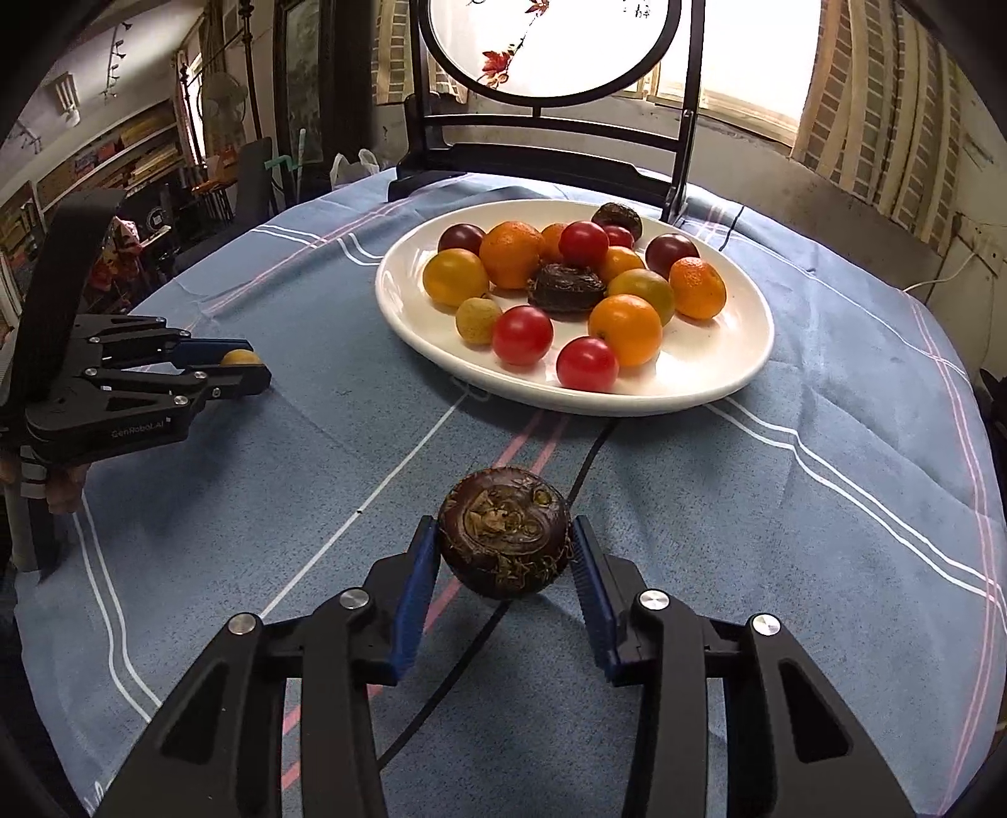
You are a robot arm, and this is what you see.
Operator: Keeping the yellow fruit at 240,357 where it is, which way must the dark wrinkled passion fruit at 505,532 be moved to reach it, right or left?
Robot: left
Operator: The dark wrinkled passion fruit at 505,532 narrower than 0.8 inches?
Robot: No
Operator: With respect to the camera, is the yellow fruit at 240,357 moved farther or closer when it's brought to the dark wrinkled passion fruit at 505,532?
Robot: closer
Operator: Relative to where the yellow fruit at 240,357 is in the frame, is the dark wrinkled passion fruit at 505,532 up or down?
Robot: down
